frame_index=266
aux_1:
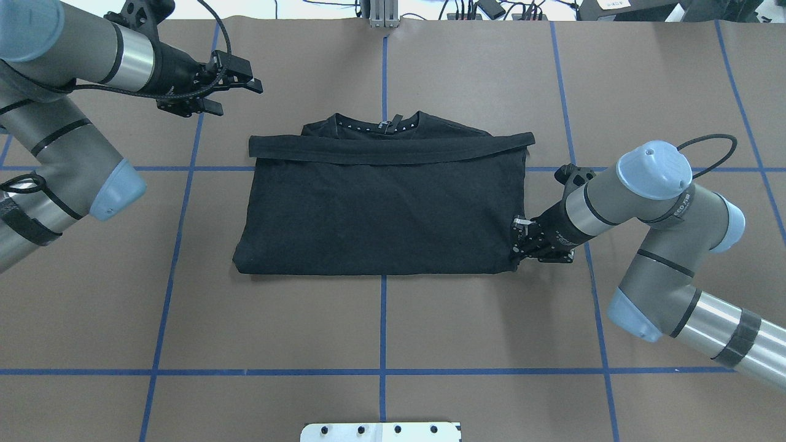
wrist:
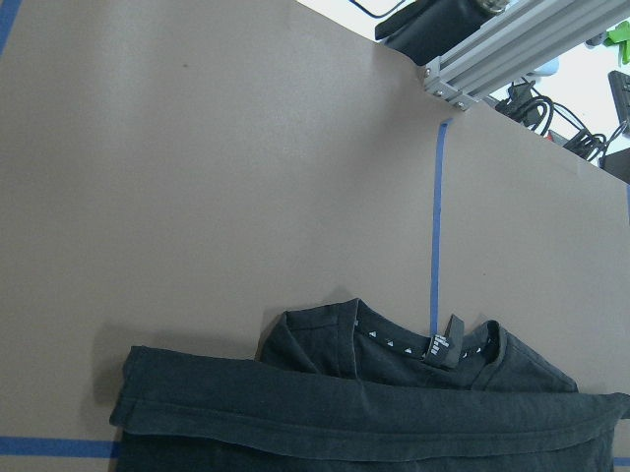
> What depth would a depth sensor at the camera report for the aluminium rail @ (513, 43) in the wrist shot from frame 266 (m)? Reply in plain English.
The z-distance from the camera to the aluminium rail @ (513, 43) in the wrist shot from frame 266 is 0.421 metres.
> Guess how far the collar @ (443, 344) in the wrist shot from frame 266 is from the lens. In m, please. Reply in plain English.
The estimated depth of the collar @ (443, 344) in the wrist shot from frame 266 from the camera is 0.432 metres.
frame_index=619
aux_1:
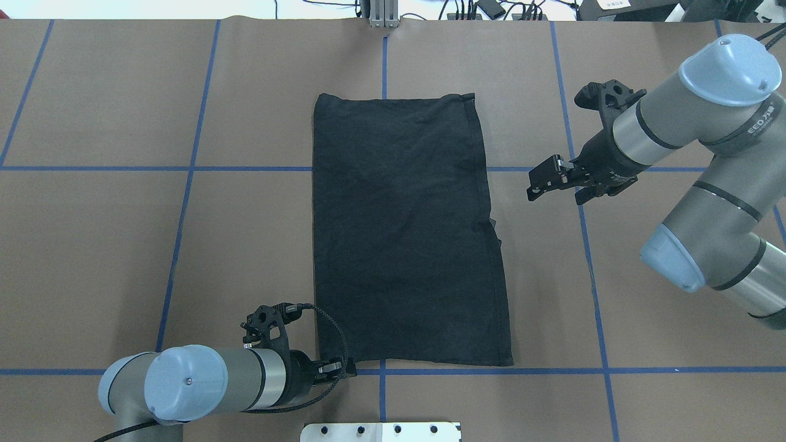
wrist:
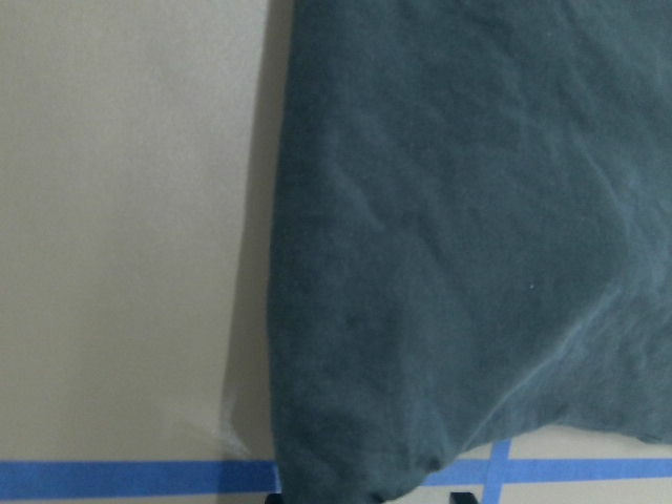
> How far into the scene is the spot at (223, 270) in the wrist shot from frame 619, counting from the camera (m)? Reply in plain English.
The z-distance from the camera to the spot at (223, 270) in the wrist shot from frame 619 is 0.137 metres.
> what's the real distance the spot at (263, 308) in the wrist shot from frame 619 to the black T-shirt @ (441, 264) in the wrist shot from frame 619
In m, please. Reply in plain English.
The distance separating the spot at (263, 308) in the wrist shot from frame 619 and the black T-shirt @ (441, 264) in the wrist shot from frame 619 is roughly 0.063 metres.
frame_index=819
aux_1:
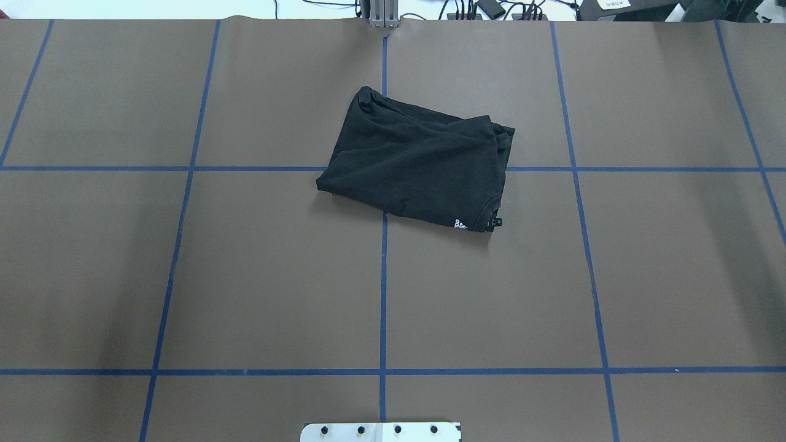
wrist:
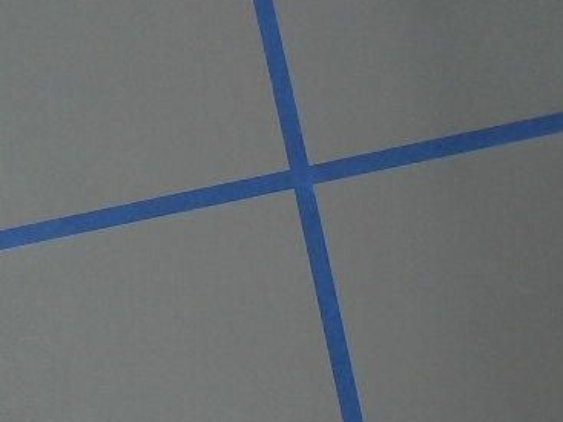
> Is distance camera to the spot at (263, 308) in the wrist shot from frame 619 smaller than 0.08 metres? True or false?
false
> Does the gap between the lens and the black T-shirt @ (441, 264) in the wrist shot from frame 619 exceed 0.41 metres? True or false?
false
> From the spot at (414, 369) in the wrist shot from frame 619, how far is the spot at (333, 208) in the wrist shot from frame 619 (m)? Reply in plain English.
distance from the spot at (414, 369) in the wrist shot from frame 619 to the spot at (333, 208) in the wrist shot from frame 619 is roughly 0.060 metres
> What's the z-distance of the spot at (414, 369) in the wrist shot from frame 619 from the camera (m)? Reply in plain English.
Relative to the camera, the spot at (414, 369) in the wrist shot from frame 619 sits at a depth of 0.161 metres.
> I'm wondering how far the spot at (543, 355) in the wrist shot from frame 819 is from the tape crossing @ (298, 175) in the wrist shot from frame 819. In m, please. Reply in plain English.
From the tape crossing @ (298, 175) in the wrist shot from frame 819 to the spot at (543, 355) in the wrist shot from frame 819 it is 0.153 metres.
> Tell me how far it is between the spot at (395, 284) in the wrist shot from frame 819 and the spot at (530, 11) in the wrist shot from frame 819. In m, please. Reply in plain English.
distance from the spot at (395, 284) in the wrist shot from frame 819 to the spot at (530, 11) in the wrist shot from frame 819 is roughly 0.157 metres
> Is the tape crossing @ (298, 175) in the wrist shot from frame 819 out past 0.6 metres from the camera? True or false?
false
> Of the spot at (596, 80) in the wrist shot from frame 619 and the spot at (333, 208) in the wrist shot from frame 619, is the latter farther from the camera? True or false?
false
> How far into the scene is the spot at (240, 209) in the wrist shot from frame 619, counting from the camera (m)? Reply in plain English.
Looking through the camera, the spot at (240, 209) in the wrist shot from frame 619 is about 0.138 metres away.
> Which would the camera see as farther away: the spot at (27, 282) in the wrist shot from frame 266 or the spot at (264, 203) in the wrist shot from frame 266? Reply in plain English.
Between the spot at (27, 282) in the wrist shot from frame 266 and the spot at (264, 203) in the wrist shot from frame 266, the one lying at greater depth is the spot at (264, 203) in the wrist shot from frame 266.
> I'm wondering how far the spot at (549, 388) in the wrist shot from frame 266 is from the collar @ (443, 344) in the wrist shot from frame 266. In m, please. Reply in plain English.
The distance of the collar @ (443, 344) in the wrist shot from frame 266 from the spot at (549, 388) in the wrist shot from frame 266 is about 0.173 metres.
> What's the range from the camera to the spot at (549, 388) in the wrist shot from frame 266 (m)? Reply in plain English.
The camera is separated from the spot at (549, 388) in the wrist shot from frame 266 by 0.509 metres.
